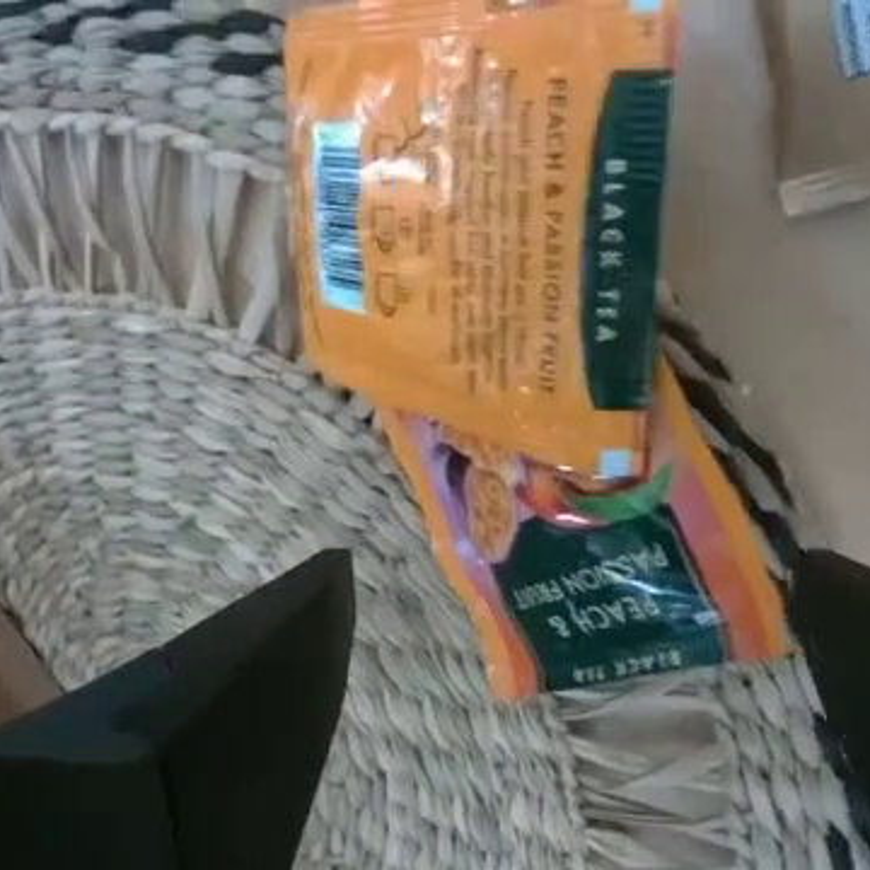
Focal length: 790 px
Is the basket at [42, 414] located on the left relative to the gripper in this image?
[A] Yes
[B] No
A
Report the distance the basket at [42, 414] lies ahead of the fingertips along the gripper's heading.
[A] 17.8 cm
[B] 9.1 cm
B
